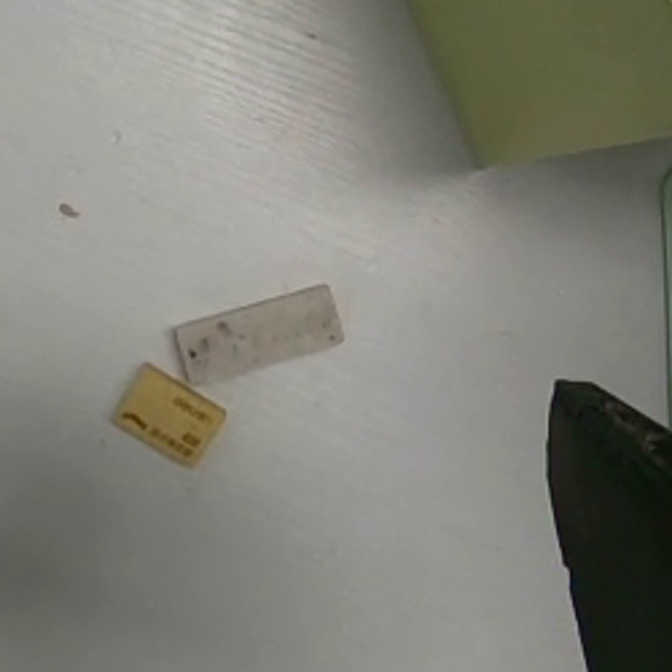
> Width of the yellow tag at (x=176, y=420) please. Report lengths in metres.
0.023 m
